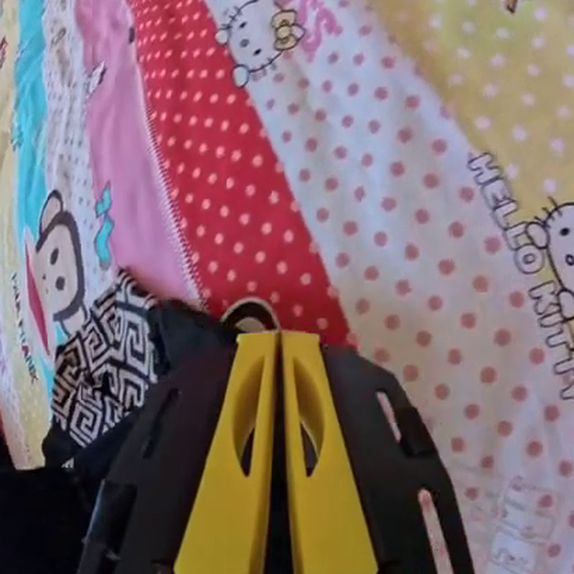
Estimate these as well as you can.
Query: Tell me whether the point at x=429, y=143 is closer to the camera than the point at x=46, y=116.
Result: yes
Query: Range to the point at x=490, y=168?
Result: 16.4 centimetres
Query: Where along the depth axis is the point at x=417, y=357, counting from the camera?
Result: 18.1 centimetres
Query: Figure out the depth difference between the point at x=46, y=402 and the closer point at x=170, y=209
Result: 11.3 centimetres
